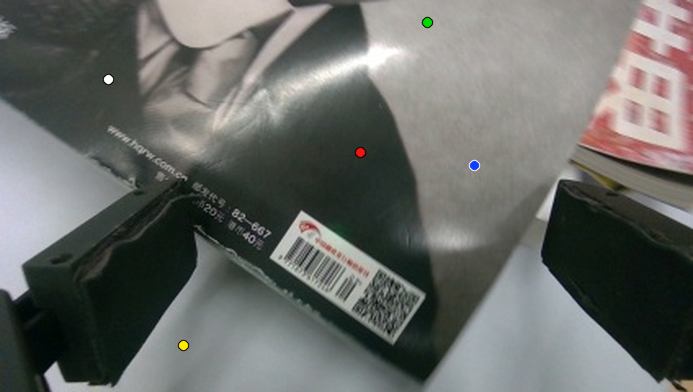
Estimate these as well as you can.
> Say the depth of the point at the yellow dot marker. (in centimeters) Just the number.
10
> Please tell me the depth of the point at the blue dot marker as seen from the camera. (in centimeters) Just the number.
9
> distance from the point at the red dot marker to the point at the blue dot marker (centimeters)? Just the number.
3
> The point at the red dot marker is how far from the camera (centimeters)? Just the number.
9
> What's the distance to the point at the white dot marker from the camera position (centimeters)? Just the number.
9
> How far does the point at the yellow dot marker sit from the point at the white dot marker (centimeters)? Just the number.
8
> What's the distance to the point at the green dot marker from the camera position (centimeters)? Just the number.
10
